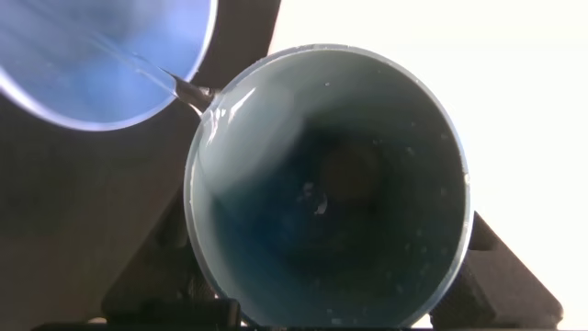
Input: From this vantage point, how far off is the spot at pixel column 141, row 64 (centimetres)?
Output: ~12.7 centimeters
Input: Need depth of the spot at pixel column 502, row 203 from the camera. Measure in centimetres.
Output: ~36.2 centimeters
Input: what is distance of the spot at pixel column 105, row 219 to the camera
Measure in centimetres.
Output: ~27.1 centimeters
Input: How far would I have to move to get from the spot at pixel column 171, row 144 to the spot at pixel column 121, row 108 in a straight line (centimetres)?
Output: ~19.8 centimeters
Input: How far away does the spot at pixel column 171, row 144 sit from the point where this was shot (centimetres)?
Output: ~30.1 centimeters
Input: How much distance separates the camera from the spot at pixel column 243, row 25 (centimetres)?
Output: ~30.9 centimeters
